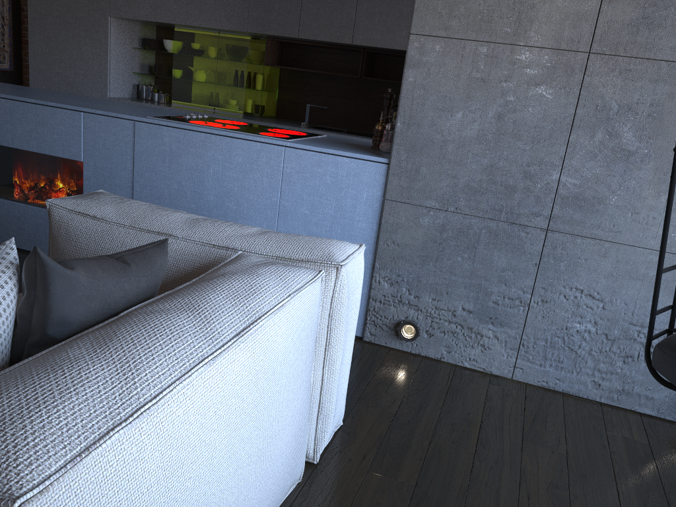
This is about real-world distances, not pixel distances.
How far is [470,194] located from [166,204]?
1.47 meters

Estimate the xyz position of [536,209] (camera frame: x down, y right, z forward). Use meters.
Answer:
(-0.19, 0.79, 2.32)

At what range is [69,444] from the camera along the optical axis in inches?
29.5

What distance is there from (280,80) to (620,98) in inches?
160

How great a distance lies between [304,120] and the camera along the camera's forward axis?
5708 millimetres

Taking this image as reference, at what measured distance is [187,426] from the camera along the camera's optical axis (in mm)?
962

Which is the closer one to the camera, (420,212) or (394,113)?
(420,212)

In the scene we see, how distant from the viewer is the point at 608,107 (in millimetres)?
2153

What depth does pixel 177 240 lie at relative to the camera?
175cm

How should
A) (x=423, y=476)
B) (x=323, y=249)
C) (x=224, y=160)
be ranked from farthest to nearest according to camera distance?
(x=224, y=160) > (x=423, y=476) > (x=323, y=249)

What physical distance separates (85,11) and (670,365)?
5721 millimetres

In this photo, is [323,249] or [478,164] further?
[478,164]

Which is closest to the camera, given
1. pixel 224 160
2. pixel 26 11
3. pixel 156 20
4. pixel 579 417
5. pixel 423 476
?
pixel 423 476

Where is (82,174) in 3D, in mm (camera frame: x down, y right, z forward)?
(-428, -1325, 3032)

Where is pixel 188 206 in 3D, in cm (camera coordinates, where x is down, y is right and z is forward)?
(-25, -73, 285)

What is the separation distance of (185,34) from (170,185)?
10.6ft

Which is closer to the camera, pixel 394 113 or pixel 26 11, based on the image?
pixel 394 113

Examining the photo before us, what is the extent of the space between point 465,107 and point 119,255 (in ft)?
5.04

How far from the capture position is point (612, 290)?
230cm

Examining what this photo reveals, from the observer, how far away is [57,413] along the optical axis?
0.78 m

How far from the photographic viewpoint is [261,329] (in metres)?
1.23

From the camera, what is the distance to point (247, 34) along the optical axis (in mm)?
5308

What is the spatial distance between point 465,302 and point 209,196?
4.23 feet
